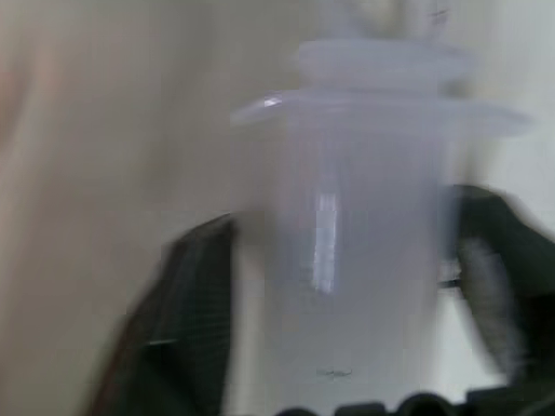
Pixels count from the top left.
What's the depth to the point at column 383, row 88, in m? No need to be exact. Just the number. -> 0.08
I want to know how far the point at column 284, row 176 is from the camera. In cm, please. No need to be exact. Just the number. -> 9
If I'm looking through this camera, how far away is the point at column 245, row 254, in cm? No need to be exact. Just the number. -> 10
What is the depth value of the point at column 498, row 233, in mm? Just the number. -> 74
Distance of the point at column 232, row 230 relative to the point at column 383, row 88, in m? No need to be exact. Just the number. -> 0.04
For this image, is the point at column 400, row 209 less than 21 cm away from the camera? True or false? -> True
